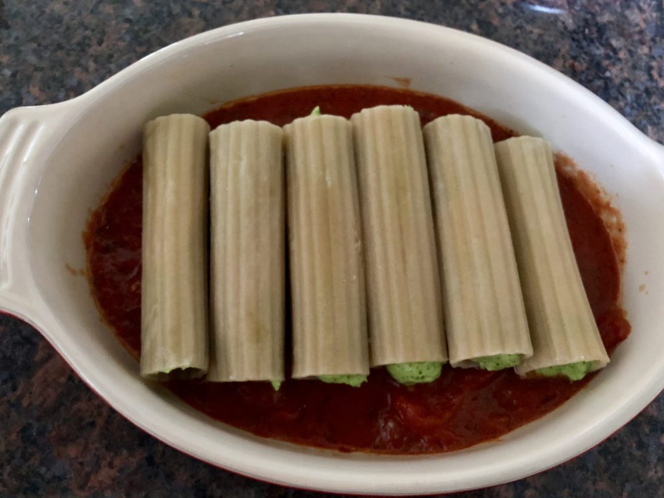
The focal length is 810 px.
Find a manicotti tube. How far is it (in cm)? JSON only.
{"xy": [399, 245], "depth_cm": 29.7}
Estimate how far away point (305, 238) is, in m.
0.296
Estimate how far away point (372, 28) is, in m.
0.315
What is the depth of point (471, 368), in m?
0.307
